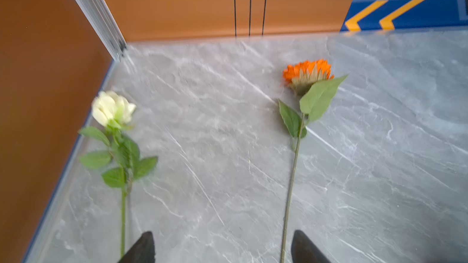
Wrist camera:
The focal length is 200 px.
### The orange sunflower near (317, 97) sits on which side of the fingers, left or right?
right

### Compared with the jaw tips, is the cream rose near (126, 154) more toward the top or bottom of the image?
top

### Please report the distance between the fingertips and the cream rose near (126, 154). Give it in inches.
~12.8 in

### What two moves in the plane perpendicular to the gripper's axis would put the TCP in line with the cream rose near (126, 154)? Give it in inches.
left by 6.9 in, down by 4.6 in

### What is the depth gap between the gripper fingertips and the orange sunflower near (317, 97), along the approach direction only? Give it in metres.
~0.271 m

